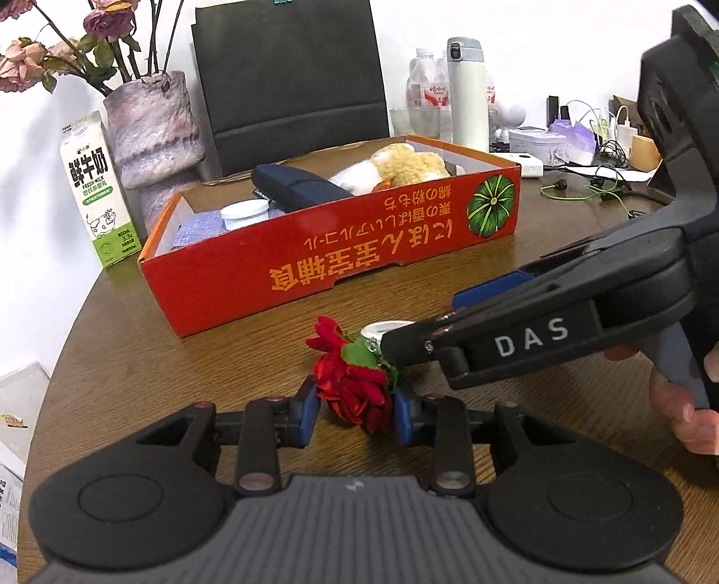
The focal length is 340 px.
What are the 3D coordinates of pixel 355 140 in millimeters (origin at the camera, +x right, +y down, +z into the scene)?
(-2, -237, 458)

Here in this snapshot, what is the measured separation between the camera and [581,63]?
631 millimetres

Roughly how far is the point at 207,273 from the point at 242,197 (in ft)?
0.754

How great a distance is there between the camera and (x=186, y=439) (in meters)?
0.072

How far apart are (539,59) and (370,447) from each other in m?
0.939

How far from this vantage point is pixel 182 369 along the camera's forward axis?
0.211 meters

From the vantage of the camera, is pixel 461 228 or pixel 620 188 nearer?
pixel 461 228

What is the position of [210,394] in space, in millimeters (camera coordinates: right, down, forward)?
(-91, 58, 190)

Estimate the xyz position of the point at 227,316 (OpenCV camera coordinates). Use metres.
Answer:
(-0.098, 0.012, 0.242)

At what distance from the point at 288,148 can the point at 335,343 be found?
0.383 m

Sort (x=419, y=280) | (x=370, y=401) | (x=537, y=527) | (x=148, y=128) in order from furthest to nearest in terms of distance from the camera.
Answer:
(x=148, y=128) → (x=419, y=280) → (x=370, y=401) → (x=537, y=527)

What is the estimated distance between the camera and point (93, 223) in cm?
36.7

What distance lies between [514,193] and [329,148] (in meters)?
0.253

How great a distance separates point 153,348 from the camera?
23.4 cm

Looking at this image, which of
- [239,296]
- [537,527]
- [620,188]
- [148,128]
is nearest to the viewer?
[537,527]

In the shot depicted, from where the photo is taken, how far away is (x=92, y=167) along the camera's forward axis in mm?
333

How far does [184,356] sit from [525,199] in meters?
0.418

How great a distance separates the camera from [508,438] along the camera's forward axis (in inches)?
2.96

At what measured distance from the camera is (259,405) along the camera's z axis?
0.312 feet

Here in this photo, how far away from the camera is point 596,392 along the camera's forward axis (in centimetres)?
14.8

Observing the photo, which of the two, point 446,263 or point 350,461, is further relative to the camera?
point 446,263

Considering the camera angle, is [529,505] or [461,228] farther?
[461,228]

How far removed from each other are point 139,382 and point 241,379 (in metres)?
0.088
